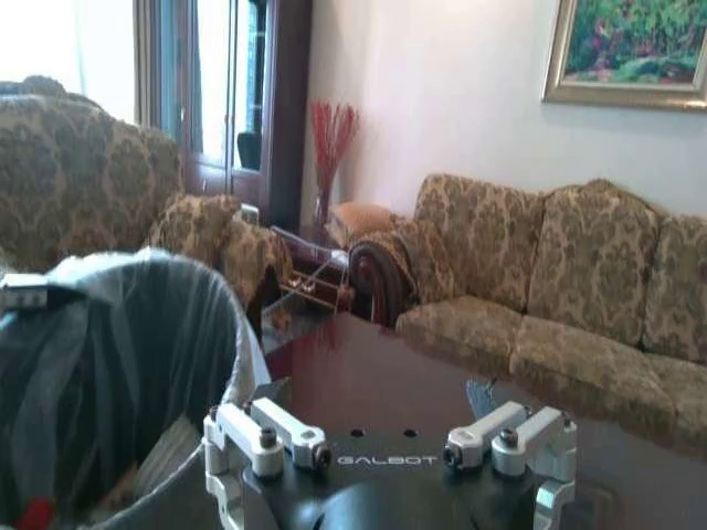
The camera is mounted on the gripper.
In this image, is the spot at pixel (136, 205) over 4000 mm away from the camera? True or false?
false
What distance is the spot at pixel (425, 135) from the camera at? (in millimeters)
2628 mm
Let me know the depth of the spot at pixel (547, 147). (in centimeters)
225.6 cm
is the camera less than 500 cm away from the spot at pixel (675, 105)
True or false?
true
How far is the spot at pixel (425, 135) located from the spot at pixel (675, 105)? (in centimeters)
140.7 cm
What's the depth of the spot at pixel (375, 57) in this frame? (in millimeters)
2769 mm
